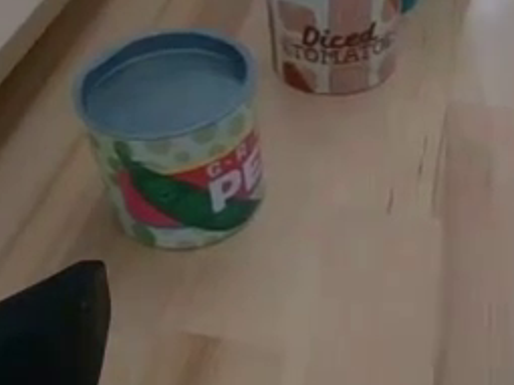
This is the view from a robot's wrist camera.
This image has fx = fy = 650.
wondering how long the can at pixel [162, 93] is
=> 3.3 in
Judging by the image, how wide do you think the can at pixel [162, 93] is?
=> 2.3 in
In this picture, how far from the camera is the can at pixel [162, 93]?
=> 9.5 in
